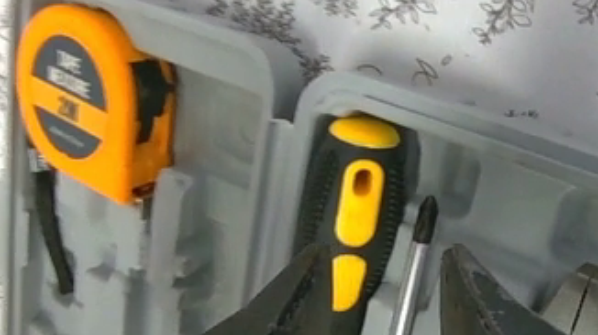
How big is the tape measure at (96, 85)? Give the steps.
True size ≈ 5.8 cm
Endpoints: (96, 8), (96, 191)
Size in pixels = 191 − 8 = 183 px
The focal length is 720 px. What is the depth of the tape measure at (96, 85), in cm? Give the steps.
Distance = focal length × true size / size in pixels = 720 × 5.8 / 183 = 22.8 cm
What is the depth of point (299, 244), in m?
0.189
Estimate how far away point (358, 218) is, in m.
0.178
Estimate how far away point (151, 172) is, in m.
0.234
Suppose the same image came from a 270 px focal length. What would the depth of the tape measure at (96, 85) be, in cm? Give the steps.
Distance = focal length × true size / size in pixels = 270 × 5.8 / 183 = 8.6 cm
